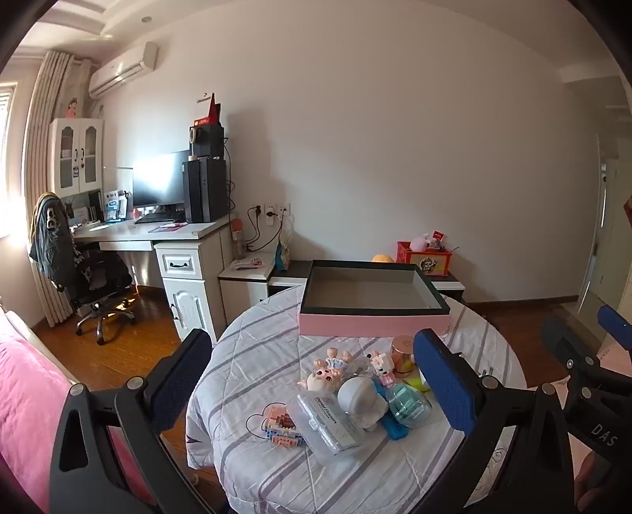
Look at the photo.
**Question:** Is the surface at (224, 325) less than 2 feet away from where the picture was taken?
[A] Yes
[B] No
**Answer:** B

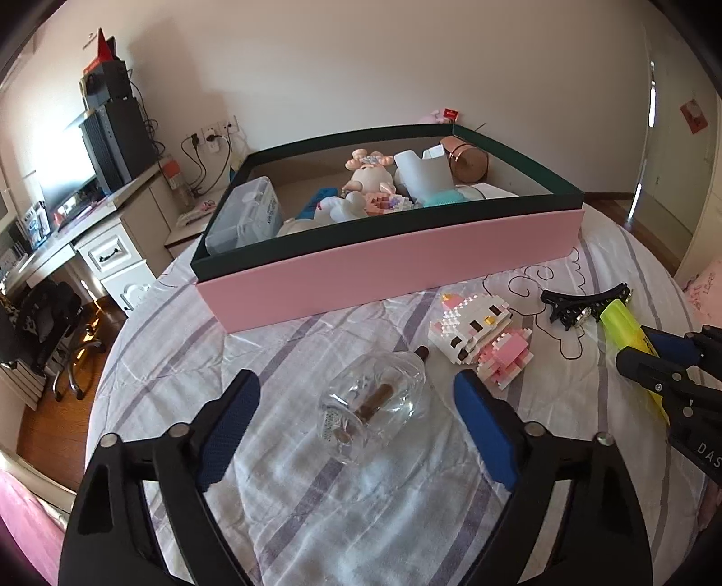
**Question:** Is the surface at (355, 113) less than 6 feet away from where the picture was taken?
[A] No
[B] Yes
**Answer:** B

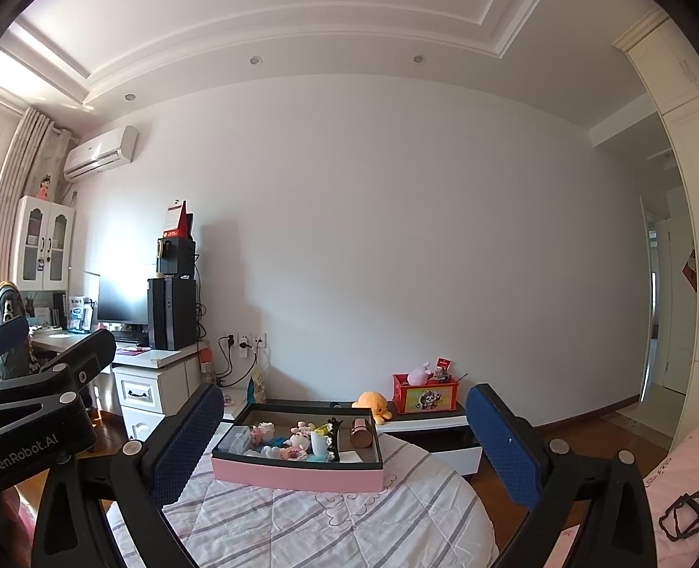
**Question:** Is the surface at (514, 279) less than 2 feet away from where the picture was taken?
[A] No
[B] Yes
**Answer:** A

